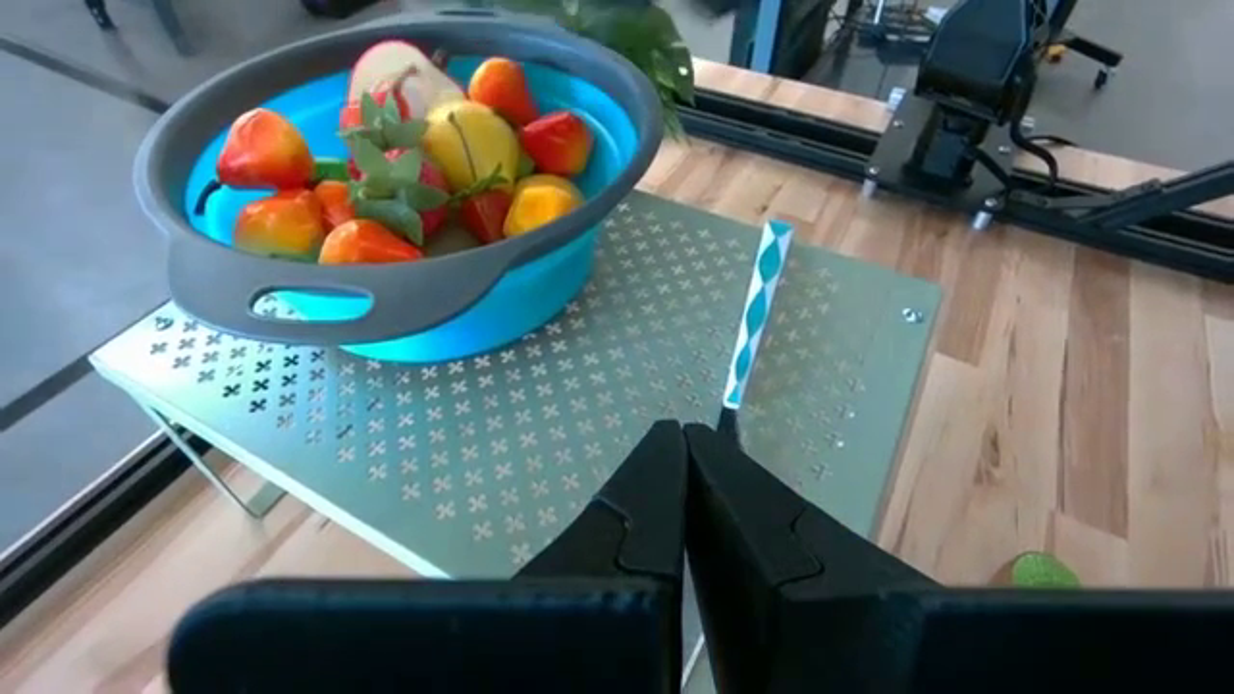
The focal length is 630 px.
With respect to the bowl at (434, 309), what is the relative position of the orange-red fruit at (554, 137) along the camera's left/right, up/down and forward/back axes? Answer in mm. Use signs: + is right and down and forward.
+22, -86, +110

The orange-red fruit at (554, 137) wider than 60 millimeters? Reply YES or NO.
NO.

